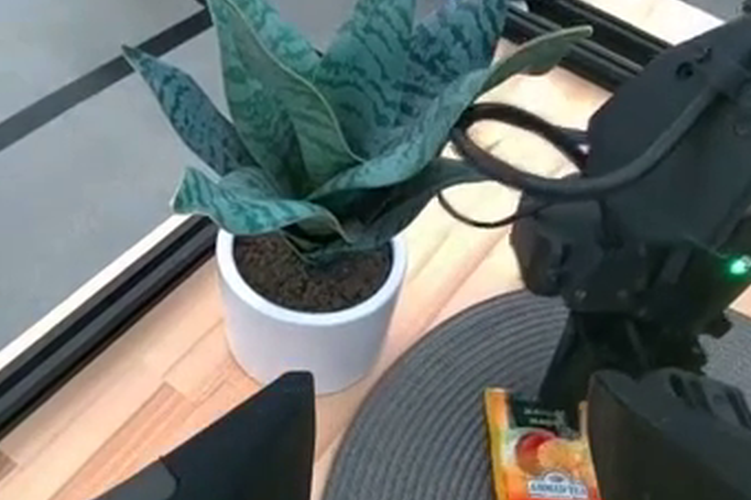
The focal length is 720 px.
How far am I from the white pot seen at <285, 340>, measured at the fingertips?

246mm

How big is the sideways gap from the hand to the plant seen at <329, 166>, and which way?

left: 35mm

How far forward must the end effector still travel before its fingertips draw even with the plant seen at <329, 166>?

187mm

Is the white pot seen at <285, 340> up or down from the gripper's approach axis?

down

